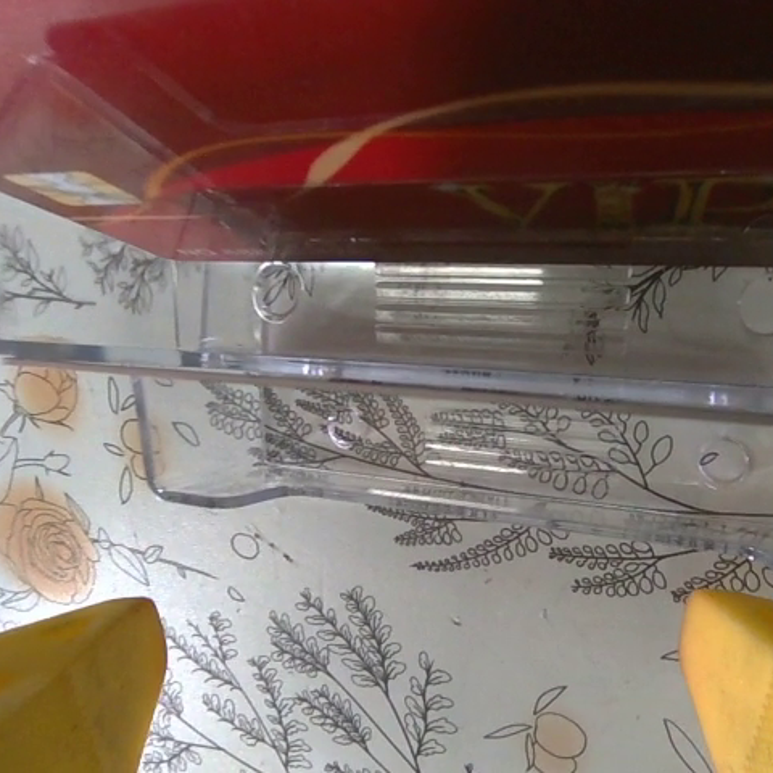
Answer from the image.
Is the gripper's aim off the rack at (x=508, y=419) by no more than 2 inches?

yes

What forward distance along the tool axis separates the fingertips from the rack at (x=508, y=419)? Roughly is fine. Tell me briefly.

Approximately 1 inch.

